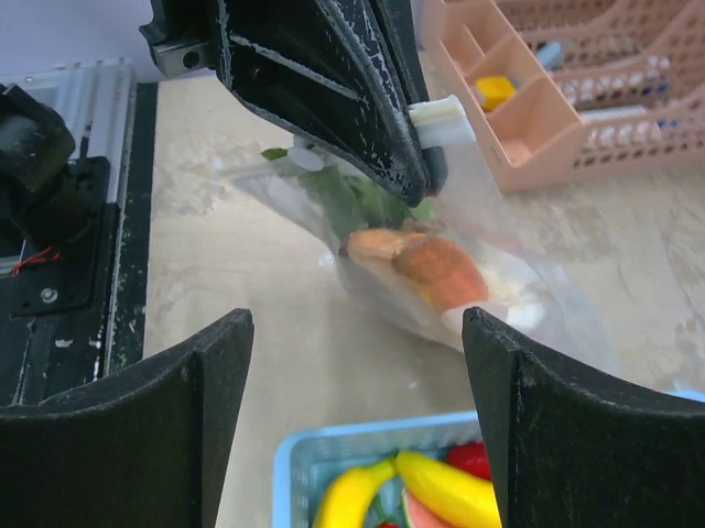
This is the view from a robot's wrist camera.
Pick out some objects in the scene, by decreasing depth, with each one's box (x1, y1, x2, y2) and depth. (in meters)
- yellow block: [476, 76, 517, 111], 0.510 m
- orange plastic basket: [421, 0, 705, 191], 0.504 m
- blue plastic bin: [272, 411, 480, 528], 0.304 m
- yellow toy banana: [313, 459, 395, 528], 0.294 m
- yellow toy banana: [394, 451, 501, 528], 0.289 m

